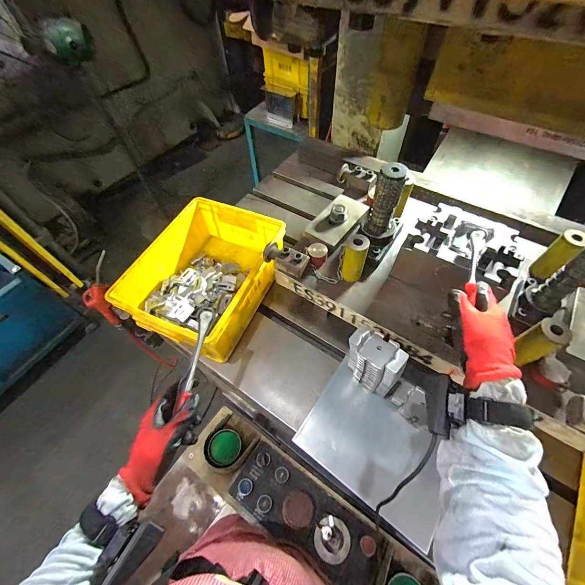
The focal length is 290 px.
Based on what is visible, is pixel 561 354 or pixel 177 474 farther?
pixel 177 474

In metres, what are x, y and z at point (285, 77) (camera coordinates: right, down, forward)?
(-0.030, -0.944, 1.261)

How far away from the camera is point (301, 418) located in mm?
565

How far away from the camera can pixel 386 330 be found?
529mm

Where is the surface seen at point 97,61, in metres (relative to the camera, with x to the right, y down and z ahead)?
(-1.161, -1.374, 1.710)

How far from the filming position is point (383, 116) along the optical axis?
0.31 metres

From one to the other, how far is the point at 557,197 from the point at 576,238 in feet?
2.21

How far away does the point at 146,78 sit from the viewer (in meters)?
2.18

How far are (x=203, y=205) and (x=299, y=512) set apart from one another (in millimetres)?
733

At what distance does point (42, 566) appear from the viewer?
320 millimetres

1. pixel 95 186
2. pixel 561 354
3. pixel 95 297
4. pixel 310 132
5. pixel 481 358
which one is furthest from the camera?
pixel 95 186

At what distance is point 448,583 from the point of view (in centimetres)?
24.9

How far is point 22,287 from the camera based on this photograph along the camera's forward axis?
4.568 ft

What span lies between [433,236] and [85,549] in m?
0.65

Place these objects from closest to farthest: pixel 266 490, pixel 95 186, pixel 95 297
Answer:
pixel 266 490, pixel 95 297, pixel 95 186

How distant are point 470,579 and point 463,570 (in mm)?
13

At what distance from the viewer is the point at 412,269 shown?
533 mm

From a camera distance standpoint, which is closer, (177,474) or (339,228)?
(339,228)

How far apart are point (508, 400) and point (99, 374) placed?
205.8 centimetres

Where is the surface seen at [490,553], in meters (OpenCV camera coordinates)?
(0.173, 0.228, 0.252)

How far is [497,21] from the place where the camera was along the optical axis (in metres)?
0.21

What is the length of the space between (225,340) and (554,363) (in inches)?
22.13
